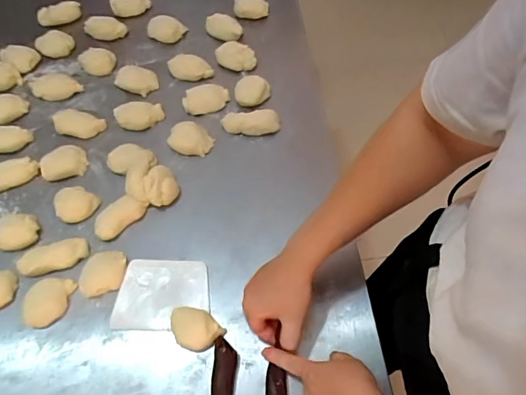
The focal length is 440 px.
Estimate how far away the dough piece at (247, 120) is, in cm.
71.1
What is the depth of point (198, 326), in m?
0.553
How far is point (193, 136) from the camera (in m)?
0.687
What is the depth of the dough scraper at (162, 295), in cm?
60.0
